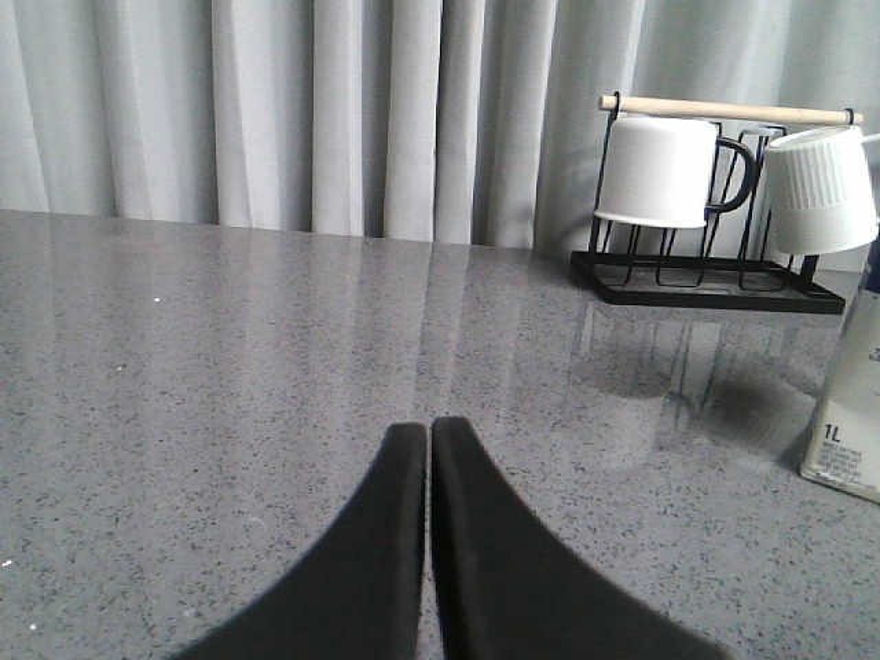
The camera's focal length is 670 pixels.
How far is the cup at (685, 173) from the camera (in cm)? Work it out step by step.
True size ≈ 13.0 cm
Edge pixels: (604, 166), (753, 180)
Size in the image = √((753 − 604)² + (180 − 166)²) = 150 px
Depth = focal length × true size / size in the image = 670 × 13.0 / 150 = 58.1 cm
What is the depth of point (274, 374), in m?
0.428
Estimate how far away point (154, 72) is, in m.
0.744
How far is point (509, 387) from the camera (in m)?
0.440
